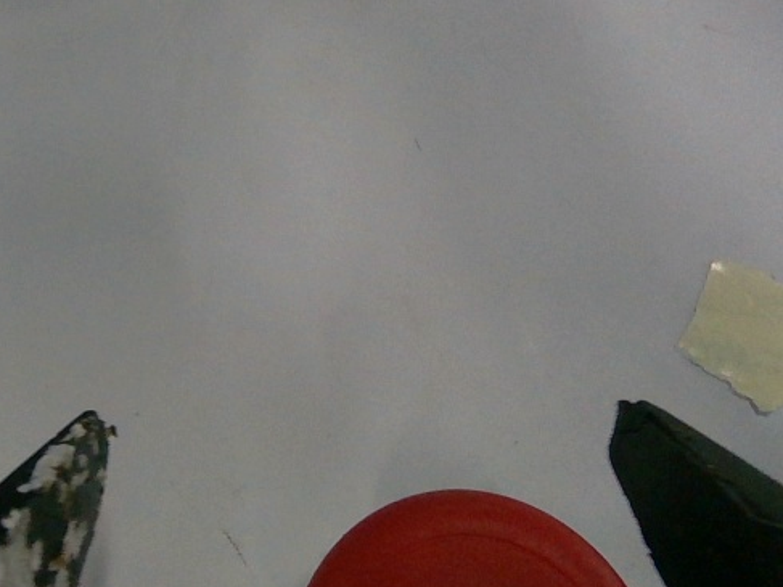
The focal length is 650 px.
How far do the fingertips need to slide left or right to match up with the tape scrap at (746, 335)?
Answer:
right: 9.4 centimeters
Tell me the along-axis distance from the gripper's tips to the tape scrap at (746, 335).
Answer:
around 5.1 centimeters
